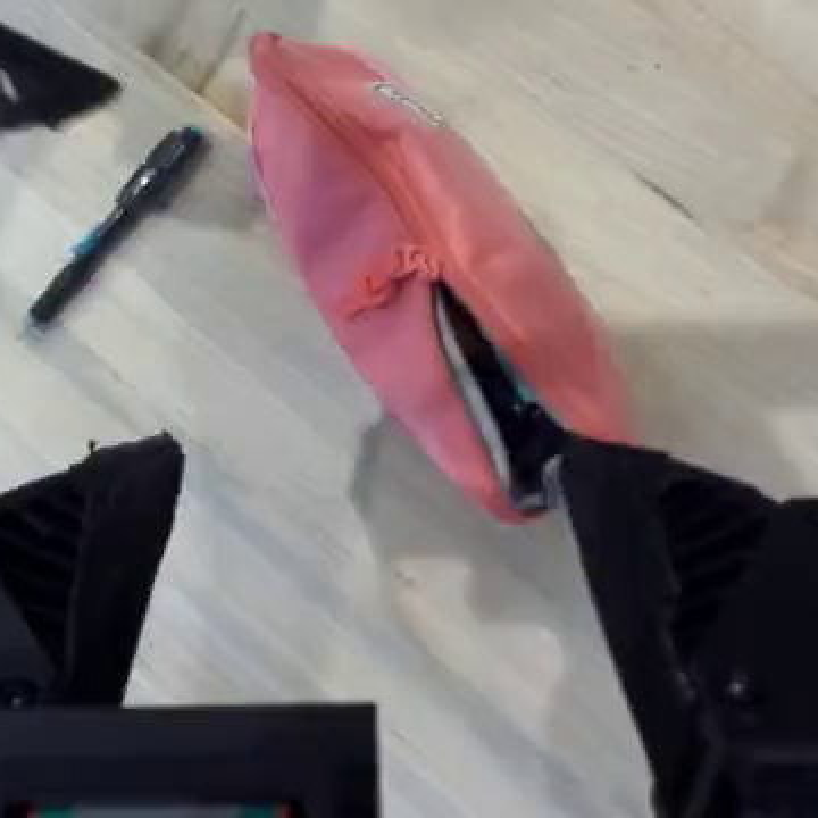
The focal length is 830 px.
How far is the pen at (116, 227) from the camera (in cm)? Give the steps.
Physical size ≈ 13.4 cm
Edges: (33, 329), (196, 131)
Apparent size = sqrt((196 - 33)^2 + (329 - 131)^2) = 256 px
Depth = focal length * physical size / apparent size = 830 * 13.4 / 256 = 43.4 cm
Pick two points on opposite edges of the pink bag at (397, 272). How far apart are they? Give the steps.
Physical size ≈ 8.9 cm
Edges: (329, 326), (503, 192)
Apparent size = sqrt((503 - 329)^2 + (326 - 192)^2) = 220 px
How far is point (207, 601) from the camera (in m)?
0.43
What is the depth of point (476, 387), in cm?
29.9
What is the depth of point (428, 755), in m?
0.40
